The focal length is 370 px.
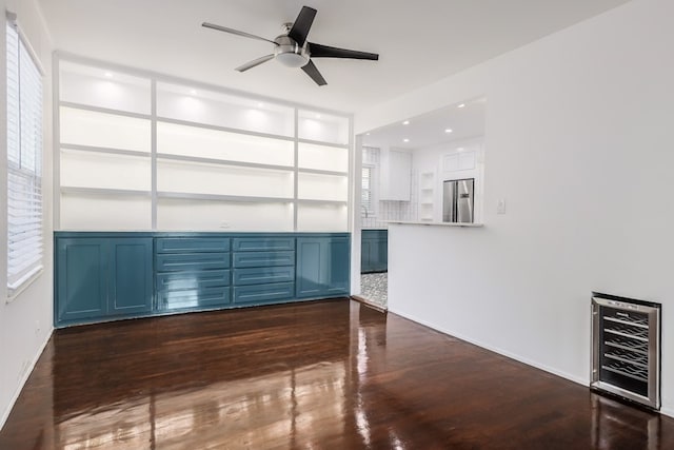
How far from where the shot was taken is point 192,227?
465 centimetres

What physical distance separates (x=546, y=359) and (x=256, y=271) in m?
3.29

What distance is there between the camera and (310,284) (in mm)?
5125

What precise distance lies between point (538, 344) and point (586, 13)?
8.08 ft

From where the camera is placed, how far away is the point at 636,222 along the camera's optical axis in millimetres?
2383

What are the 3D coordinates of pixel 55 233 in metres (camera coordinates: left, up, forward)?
(2.78, -0.08, 3.62)

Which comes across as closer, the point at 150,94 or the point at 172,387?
the point at 172,387

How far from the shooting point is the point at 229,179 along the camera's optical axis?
194 inches

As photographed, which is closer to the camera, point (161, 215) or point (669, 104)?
point (669, 104)

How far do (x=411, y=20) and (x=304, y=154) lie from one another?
9.62 feet

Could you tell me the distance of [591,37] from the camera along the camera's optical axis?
2.64 m

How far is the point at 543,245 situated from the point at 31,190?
396 cm

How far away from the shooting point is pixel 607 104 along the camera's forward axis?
2.54 metres

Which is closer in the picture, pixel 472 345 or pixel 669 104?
pixel 669 104

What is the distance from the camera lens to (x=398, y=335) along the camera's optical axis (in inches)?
143

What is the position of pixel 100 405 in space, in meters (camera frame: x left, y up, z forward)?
(1.42, -1.08, 2.21)

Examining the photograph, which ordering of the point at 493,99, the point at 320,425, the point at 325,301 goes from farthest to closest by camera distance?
1. the point at 325,301
2. the point at 493,99
3. the point at 320,425

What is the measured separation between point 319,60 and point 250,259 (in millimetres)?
2507

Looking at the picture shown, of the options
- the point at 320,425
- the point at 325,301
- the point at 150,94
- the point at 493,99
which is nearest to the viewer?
the point at 320,425

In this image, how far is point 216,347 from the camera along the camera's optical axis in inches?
127

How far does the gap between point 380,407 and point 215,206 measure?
11.3 ft

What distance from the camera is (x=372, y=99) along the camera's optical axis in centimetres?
470

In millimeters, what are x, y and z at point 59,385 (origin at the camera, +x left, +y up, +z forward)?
(1852, -1068, 2455)
